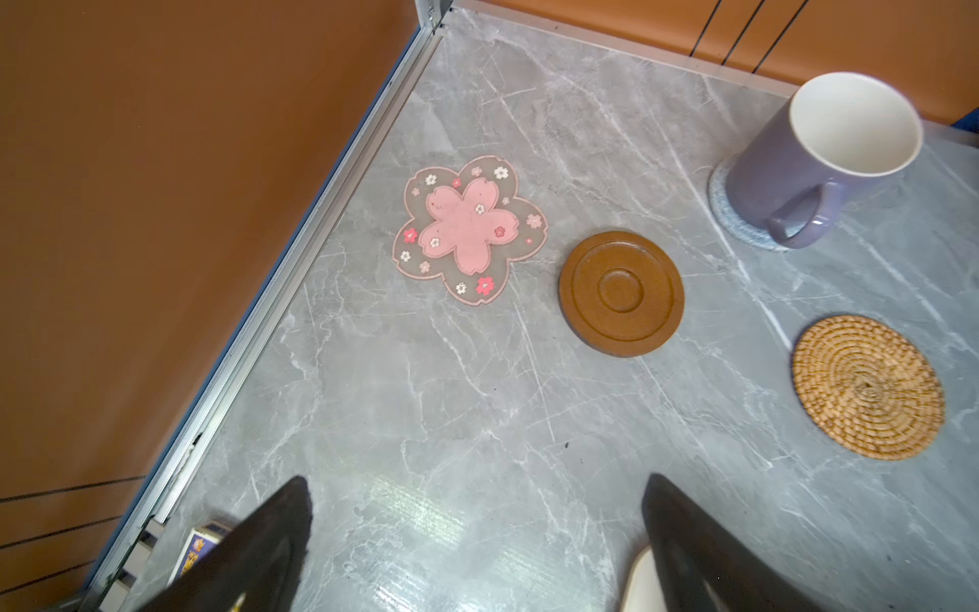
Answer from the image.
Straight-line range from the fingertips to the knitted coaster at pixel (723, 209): 36 centimetres.
